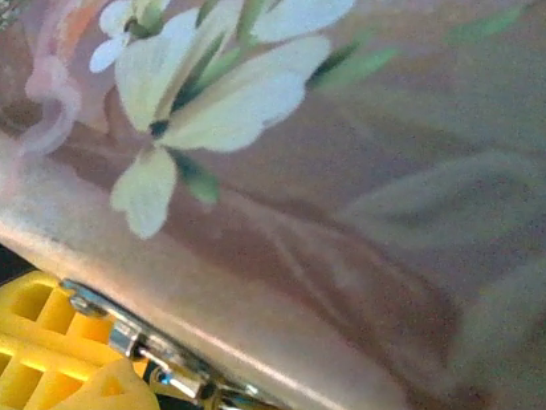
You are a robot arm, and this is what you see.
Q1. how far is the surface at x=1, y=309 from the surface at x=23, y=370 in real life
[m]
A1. 0.020 m.

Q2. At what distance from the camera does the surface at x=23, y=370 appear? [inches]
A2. 5.1 in.

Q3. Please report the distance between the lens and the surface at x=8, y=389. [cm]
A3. 12.7 cm.

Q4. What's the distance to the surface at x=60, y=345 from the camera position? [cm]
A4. 13.3 cm.

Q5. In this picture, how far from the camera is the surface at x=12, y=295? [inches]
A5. 5.5 in.

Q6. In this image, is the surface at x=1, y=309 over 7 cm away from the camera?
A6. Yes.

